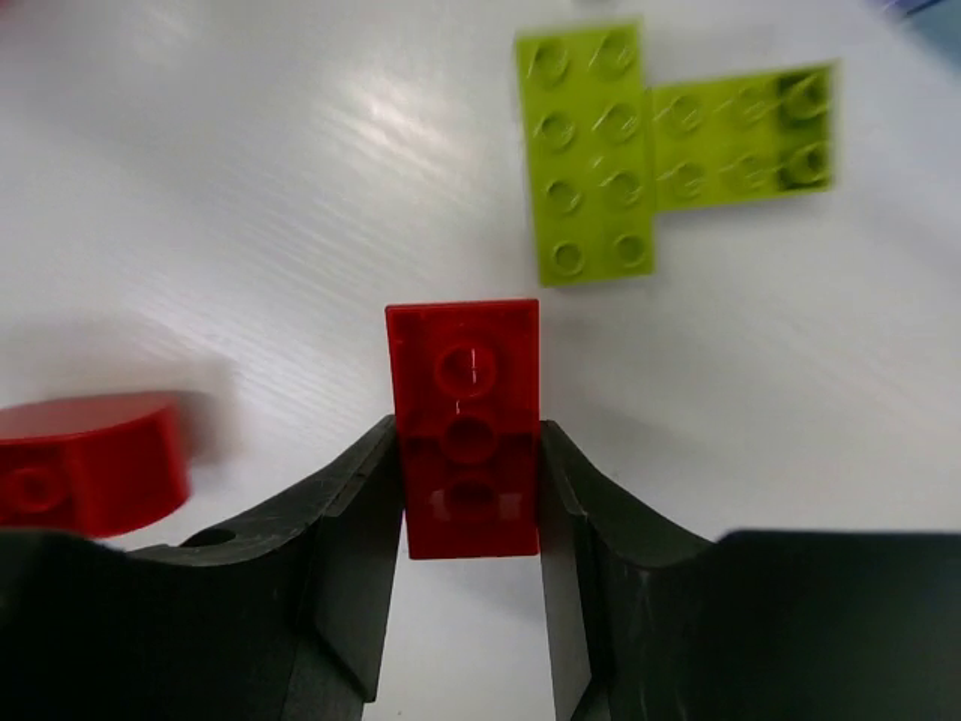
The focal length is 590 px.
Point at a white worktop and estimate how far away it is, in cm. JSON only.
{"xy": [227, 181], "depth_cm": 17.1}
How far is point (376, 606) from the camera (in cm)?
10.8
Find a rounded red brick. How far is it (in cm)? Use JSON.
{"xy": [90, 458], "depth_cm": 15.4}
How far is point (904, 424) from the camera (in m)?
0.19
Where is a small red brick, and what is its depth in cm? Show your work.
Position in the image: (467, 407)
Edge pixels: (399, 432), (538, 427)
Span in pixels = sqrt((538 - 399)**2 + (432 - 427)**2) = 139 px
Actual span ~ 3.1 cm
Depth = focal length * actual span / span in pixels = 590 * 3.1 / 139 = 13.2 cm
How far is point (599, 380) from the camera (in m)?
0.19
